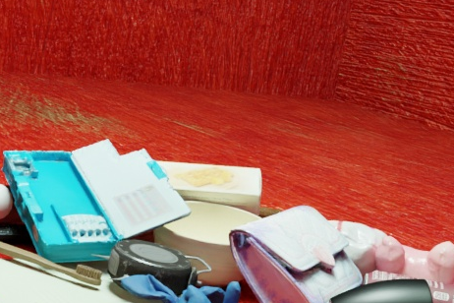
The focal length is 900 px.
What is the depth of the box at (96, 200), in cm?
110.1
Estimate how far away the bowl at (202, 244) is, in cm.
110.6
